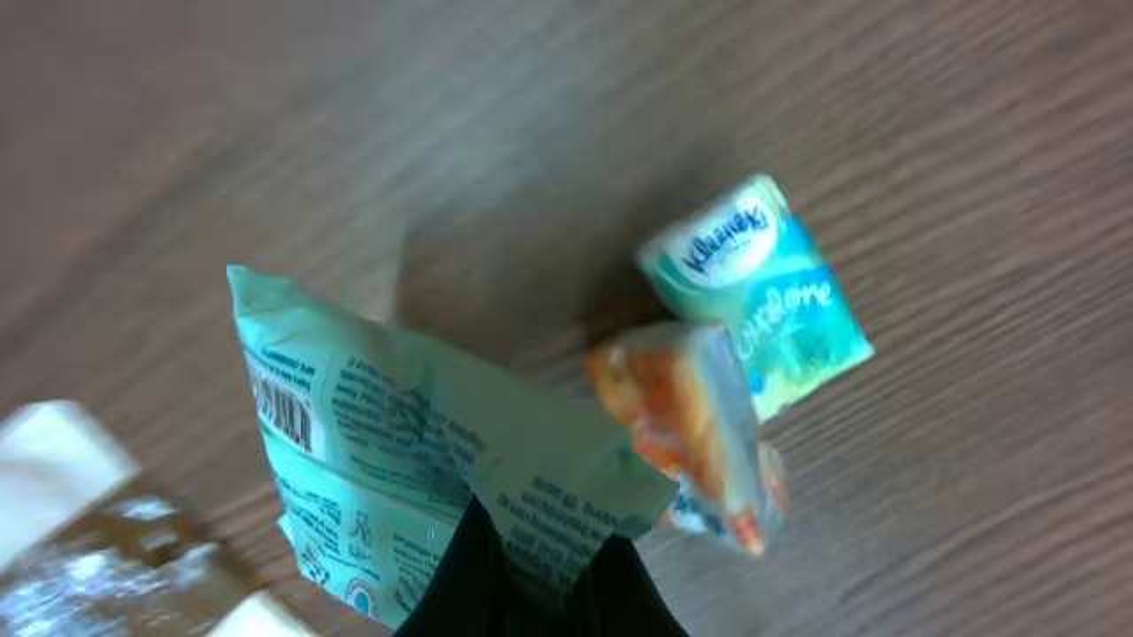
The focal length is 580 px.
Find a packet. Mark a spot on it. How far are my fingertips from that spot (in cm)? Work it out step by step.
Where the fingertips would meet: at (560, 527), depth ≈ 9.5 cm
Packet: at (733, 266), depth ≈ 18.5 cm
Forward = object depth - fingertip depth = 18.5 - 9.5 = 9.0 cm
Right of the fingertips ≈ 5.6 cm
Down from the fingertips ≈ -5.1 cm
Straight-line distance = √(forward² + right² + down²) = √(9.0² + 5.6² + (-5.1)²) = 11.8 cm
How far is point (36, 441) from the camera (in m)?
0.22
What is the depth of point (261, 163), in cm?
20.5
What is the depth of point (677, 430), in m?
0.18
